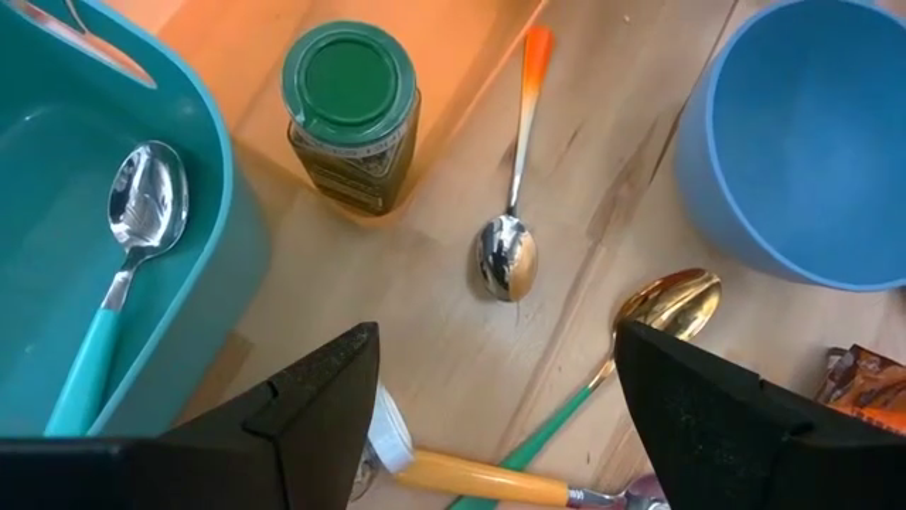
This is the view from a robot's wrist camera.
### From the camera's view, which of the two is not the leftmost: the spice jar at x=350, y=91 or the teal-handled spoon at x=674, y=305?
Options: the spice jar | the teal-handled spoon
the teal-handled spoon

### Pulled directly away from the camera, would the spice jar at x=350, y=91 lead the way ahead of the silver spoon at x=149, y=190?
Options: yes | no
no

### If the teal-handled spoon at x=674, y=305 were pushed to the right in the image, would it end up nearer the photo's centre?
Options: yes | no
no

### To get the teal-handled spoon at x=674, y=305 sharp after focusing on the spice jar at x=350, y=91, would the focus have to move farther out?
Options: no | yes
yes

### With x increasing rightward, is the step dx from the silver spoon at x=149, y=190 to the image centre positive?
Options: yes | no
yes

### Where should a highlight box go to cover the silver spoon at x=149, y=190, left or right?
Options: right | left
left

